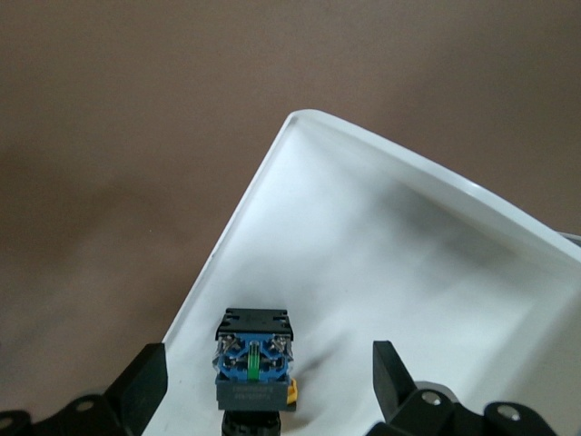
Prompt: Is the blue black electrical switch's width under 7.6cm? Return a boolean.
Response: true

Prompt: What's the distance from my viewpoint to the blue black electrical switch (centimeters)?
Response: 16cm from the camera.

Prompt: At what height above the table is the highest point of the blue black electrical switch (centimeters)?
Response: Its top is 24cm up.

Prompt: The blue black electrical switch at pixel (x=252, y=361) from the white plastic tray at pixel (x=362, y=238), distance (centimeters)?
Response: I get 9cm.

